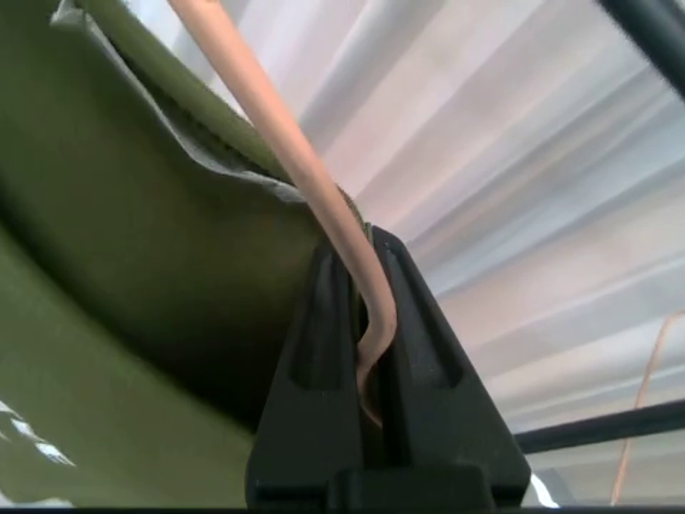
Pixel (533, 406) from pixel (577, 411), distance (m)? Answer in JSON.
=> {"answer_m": 0.123}
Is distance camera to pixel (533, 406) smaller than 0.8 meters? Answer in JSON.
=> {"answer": false}
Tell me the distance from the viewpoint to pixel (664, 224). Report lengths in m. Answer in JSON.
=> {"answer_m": 0.956}
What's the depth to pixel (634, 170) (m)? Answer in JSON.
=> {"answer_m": 0.915}
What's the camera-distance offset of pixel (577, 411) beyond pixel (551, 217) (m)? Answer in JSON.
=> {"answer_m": 0.221}
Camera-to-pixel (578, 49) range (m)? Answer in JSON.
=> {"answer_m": 0.883}
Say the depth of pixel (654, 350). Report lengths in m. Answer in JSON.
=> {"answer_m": 1.080}
